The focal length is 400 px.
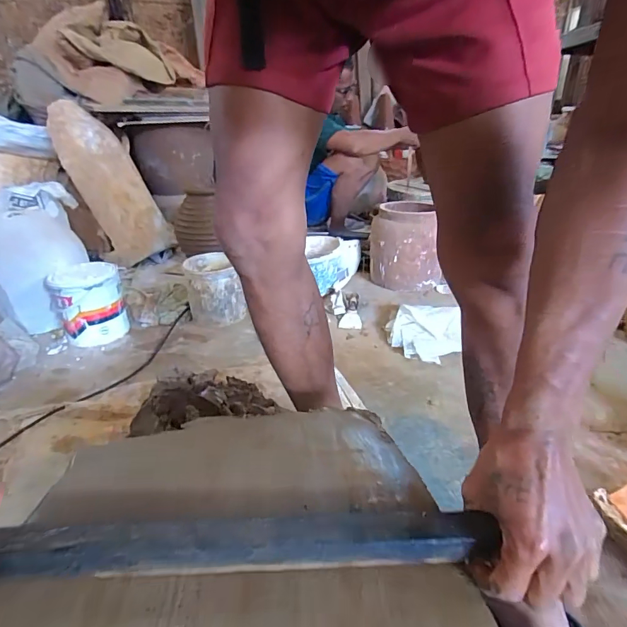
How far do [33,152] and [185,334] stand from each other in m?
1.262

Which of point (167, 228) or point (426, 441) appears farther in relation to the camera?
point (167, 228)

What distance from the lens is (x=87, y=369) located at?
3.544 feet

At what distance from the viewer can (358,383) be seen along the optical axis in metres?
0.945

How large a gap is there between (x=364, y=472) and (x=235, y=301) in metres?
0.861

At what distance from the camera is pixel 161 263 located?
1.721m

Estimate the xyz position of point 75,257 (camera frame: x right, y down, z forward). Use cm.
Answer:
(-81.2, -19.2, 135.5)

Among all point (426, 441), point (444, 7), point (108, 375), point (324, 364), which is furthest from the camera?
point (108, 375)

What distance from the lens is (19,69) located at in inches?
68.89

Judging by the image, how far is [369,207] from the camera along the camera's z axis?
7.302 ft

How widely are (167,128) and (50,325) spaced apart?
114.5 cm

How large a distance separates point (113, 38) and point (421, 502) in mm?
2409

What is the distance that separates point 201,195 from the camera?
1508 mm

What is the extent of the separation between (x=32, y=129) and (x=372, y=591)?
85.09 inches

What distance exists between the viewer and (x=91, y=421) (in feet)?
2.798

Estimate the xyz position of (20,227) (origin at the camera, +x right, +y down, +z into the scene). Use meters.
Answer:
(-0.916, -0.269, 1.243)

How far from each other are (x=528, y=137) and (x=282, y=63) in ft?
0.861

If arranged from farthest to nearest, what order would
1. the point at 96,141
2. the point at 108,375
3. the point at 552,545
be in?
the point at 96,141, the point at 108,375, the point at 552,545

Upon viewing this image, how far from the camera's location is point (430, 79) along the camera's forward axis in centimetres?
43.4

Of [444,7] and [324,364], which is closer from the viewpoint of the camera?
[444,7]

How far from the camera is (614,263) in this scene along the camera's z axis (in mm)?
286

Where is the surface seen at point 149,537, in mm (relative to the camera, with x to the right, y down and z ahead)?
(-127, 173, 307)

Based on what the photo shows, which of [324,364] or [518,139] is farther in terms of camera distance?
[324,364]
